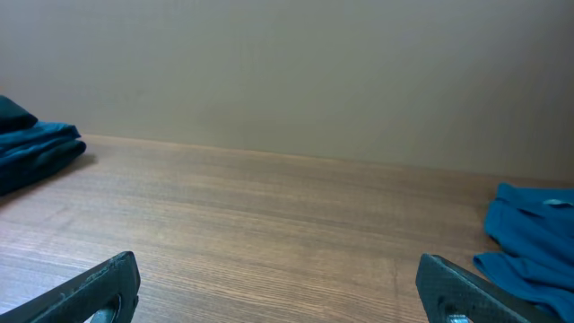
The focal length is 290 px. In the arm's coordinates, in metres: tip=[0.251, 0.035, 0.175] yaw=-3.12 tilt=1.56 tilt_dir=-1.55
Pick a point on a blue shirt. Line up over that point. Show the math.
Blue shirt: at (534, 234)
Going straight down, the gripper lands: below the image
Error right in the image ≈ 0.326 m
Error up in the image ≈ 0.227 m
Image right, in the arm's axes = (cos(yaw), sin(yaw)) = (cos(-3.12), sin(-3.12)) = (-1.000, -0.022)
Image up, in the arm's axes = (-sin(yaw), cos(yaw)) = (0.022, -1.000)
Move = error right × image right + error up × image up = 0.326 × (-1.000, -0.022) + 0.227 × (0.022, -1.000) = (-0.321, -0.234) m
New position = tip + move = (0.251, 0.035) + (-0.321, -0.234) = (-0.070, -0.199) m
Length of the move = √((-0.321)² + (-0.234)²) = 0.397 m
Lined up before the move (within 0.02 m)? 0.397 ≥ 0.02, so no
